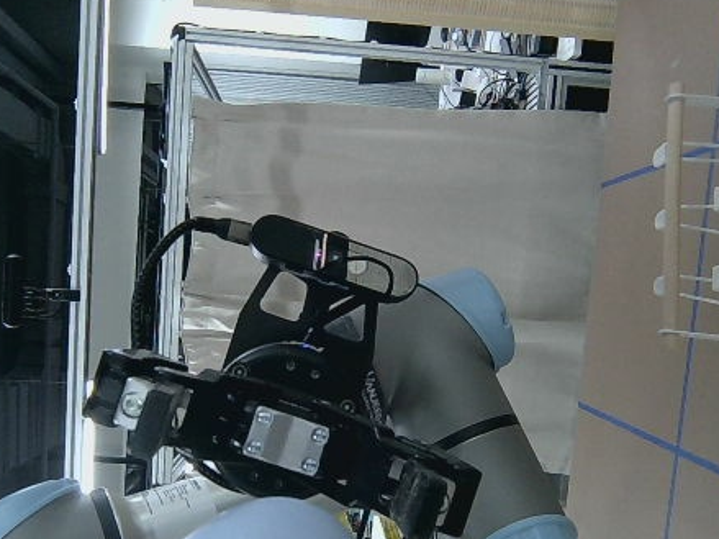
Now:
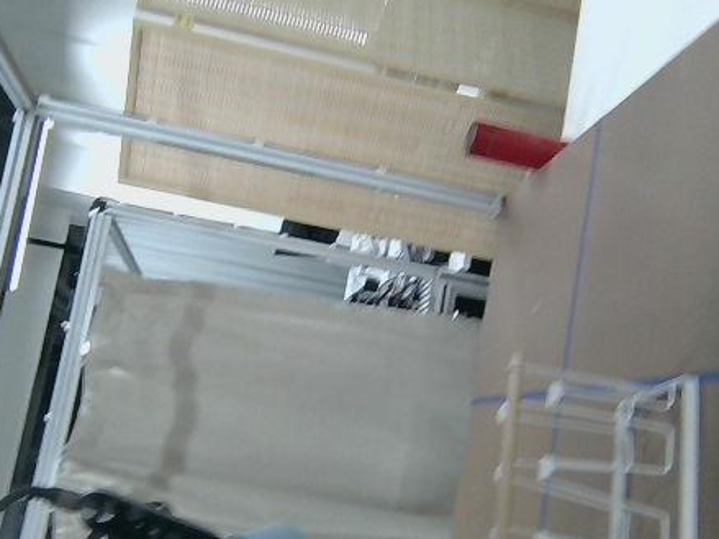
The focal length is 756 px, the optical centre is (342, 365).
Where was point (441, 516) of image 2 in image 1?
[566, 322]
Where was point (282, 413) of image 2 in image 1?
[392, 231]
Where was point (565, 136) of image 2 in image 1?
out of view
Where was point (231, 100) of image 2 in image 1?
out of view
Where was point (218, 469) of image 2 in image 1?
hidden
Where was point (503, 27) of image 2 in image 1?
out of view
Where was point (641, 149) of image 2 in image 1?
out of view
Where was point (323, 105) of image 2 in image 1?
out of view
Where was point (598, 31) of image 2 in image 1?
out of view
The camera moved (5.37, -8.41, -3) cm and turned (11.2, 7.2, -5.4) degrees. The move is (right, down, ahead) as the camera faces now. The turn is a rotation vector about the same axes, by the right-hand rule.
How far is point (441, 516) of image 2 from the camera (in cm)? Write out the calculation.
Match in image 1: (566, 322)
Lens distortion: small
Without the rotation = (566, 322) rotated by (-11.2, -7.2, 5.4) degrees = (464, 486)
Parallax in y = 486 − 516 = -30 px
Pixels from centre = 486 − 365 = 121 px
Depth = (focal length × move down − pixels from centre × move ahead) / parallax = (756 × (-8.41) − 121 × (-3)) / (-30) = (-6357.96 − (-363)) / (-30) = -5994.96 / (-30) = 199.8 cm
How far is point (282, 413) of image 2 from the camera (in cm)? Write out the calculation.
Match in image 1: (392, 231)
Lens distortion: small
Without the rotation = (392, 231) rotated by (-11.2, -7.2, 5.4) degrees = (302, 381)
Parallax in y = 381 − 413 = -32 px
Pixels from centre = 381 − 365 = 16 px
Depth = (focal length × move down − pixels from centre × move ahead) / parallax = (756 × (-8.41) − 16 × (-3)) / (-32) = (-6357.96 − (-48)) / (-32) = -6309.96 / (-32) = 197.2 cm
